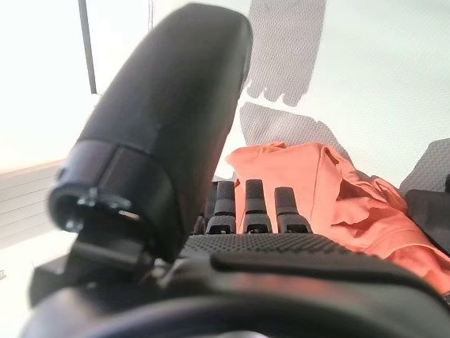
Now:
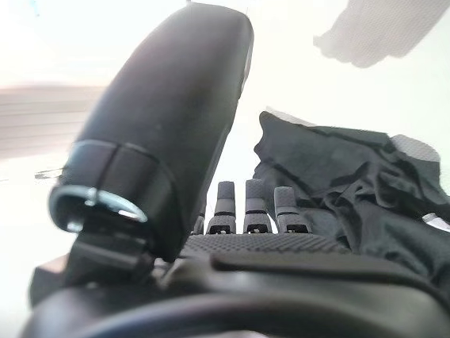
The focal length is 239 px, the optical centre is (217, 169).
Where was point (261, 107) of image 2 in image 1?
hidden
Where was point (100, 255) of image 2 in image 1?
on the gripper
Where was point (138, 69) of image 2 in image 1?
on the gripper
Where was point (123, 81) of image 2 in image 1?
on the gripper
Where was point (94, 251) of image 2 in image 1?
on the gripper
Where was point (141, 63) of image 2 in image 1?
on the gripper
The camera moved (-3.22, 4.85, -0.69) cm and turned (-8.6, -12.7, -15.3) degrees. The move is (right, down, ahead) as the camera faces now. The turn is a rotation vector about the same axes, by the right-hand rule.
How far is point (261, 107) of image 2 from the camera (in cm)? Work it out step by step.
In image 1: hidden, so can't triangulate
Estimated depth ~ 59.3 cm
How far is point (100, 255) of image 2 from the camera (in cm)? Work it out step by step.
In image 1: it moves with the camera, so can't triangulate
Estimated depth ~ 4.5 cm
